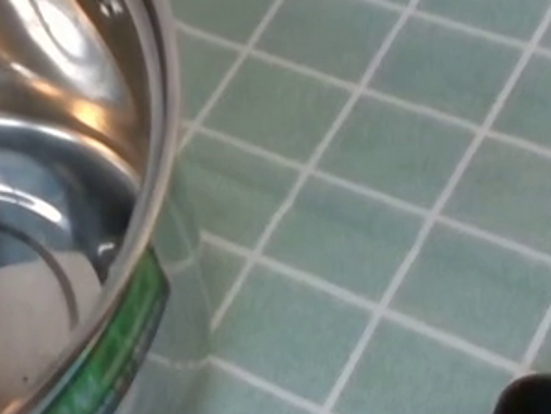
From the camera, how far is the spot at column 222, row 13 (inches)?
17.8 in
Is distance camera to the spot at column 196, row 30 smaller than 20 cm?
No
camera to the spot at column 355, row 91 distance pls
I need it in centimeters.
42.6 cm
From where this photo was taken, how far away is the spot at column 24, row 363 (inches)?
14.9 in
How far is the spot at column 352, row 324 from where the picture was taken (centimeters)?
37.7 cm
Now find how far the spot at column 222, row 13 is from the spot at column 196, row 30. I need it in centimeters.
1.2 cm
